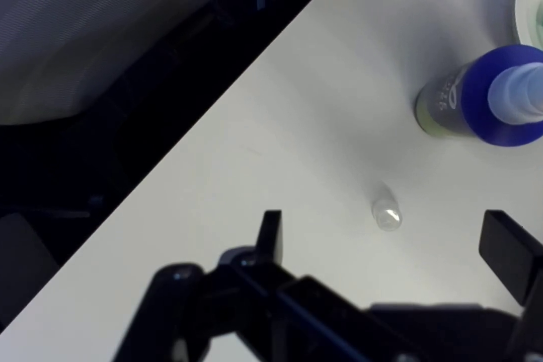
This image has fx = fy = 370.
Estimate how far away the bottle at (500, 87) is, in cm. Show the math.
True size ≈ 5.1 cm
Edges: (484, 54), (529, 142)
Size in pixels = √((529 - 484)² + (142 - 54)²) = 99 px
Depth = focal length × true size / size in pixels = 370 × 5.1 / 99 = 19.1 cm
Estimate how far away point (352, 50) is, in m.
0.324
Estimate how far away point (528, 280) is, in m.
0.126
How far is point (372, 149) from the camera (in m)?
0.335
